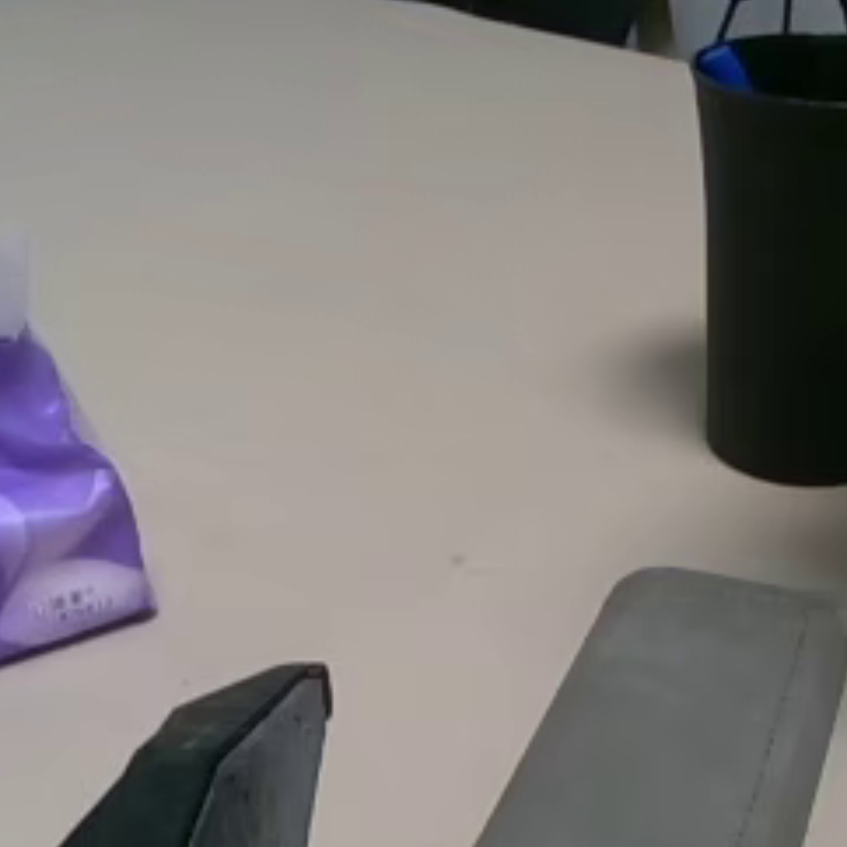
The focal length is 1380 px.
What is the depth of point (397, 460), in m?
0.42
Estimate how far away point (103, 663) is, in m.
0.33
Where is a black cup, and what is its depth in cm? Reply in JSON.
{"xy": [813, 117], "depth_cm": 34.1}
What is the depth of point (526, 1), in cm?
161.9
